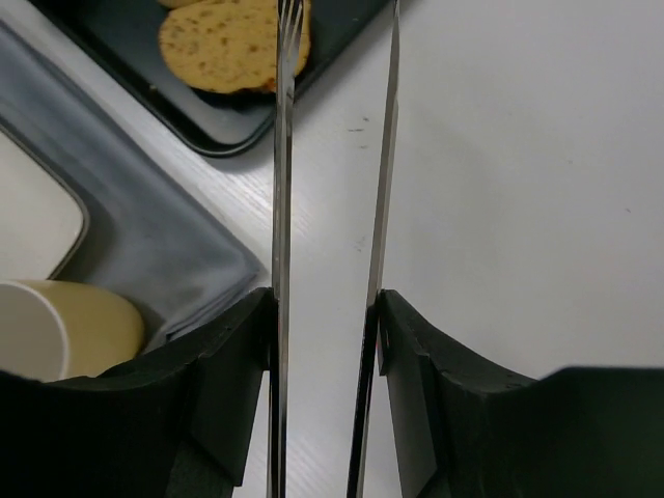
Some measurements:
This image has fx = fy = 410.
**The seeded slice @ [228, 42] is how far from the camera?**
30 cm.

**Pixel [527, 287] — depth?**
30 cm.

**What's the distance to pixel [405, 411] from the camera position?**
10 cm.

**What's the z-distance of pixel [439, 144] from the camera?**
31 cm.

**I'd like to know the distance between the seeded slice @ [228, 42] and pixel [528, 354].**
32 cm.

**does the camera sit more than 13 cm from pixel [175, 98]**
Yep.

